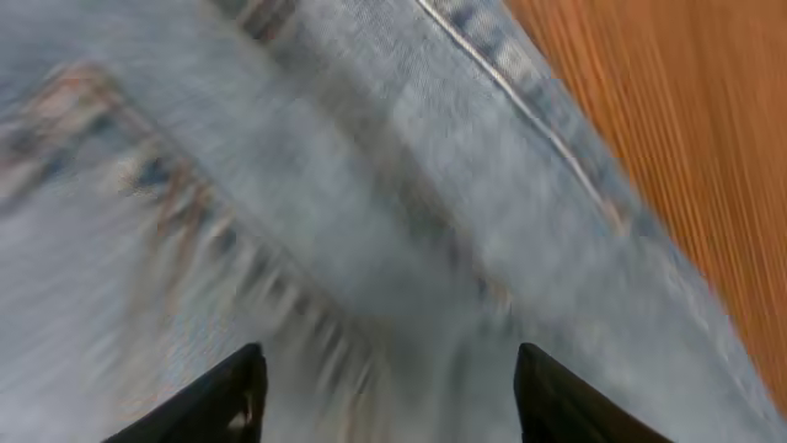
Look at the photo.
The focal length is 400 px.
Identify whether the end effector should move up or down in the wrist image to point at the jeans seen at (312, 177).
In the camera picture, the vertical way to aim at the jeans is up.
Relative to the gripper, how far over to the left or right is the jeans, in metres? A rough figure will do.
Compared with the fingertips, the jeans sit off to the side by 0.03 meters to the left.
How far does the camera sit from the jeans, in metres? A rough figure will do.
The picture puts the jeans at a depth of 0.14 meters.
